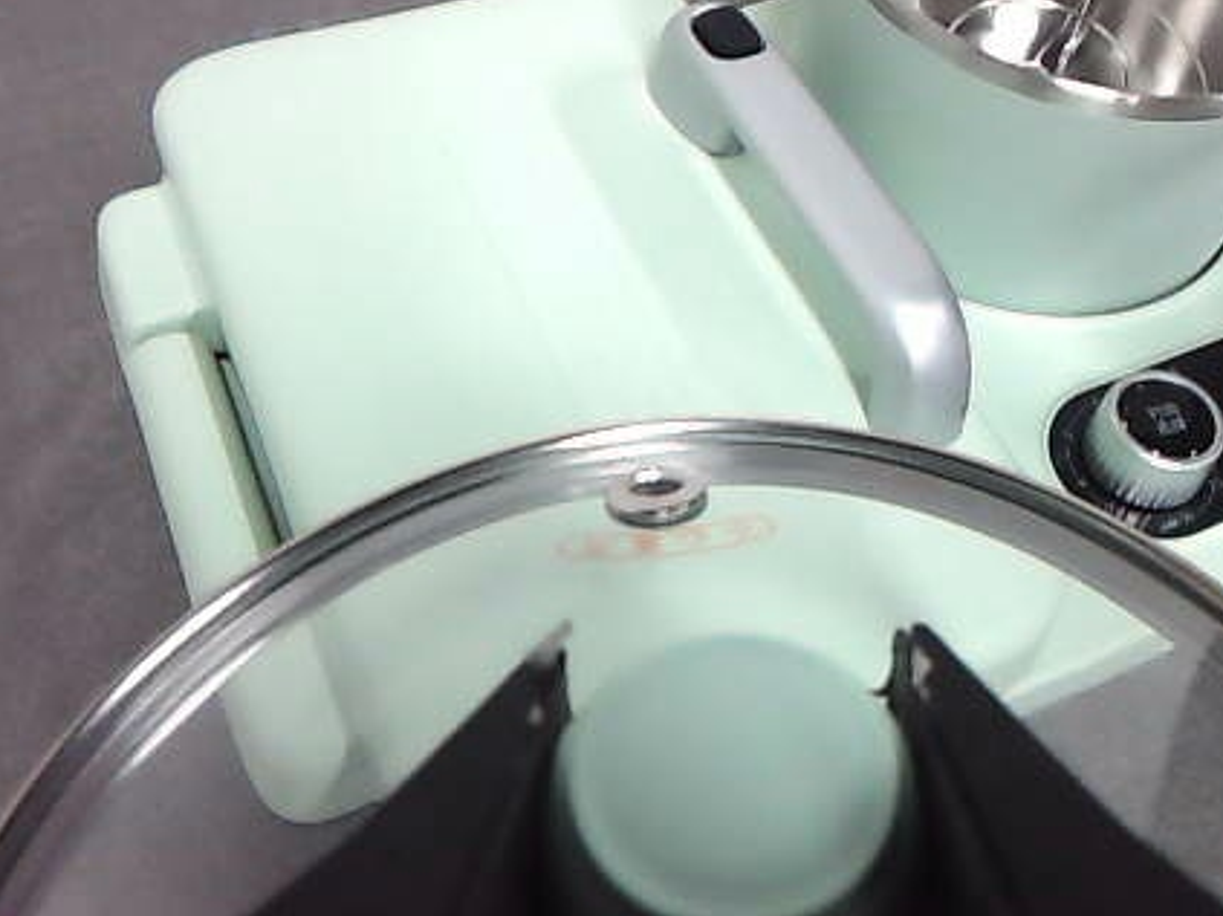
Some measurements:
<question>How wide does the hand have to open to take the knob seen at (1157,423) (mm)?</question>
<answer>33 mm</answer>
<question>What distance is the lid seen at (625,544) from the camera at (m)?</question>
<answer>0.184 m</answer>
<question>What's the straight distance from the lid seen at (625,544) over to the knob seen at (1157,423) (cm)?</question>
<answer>21.3 cm</answer>
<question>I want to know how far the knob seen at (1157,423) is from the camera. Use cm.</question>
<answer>35.3 cm</answer>
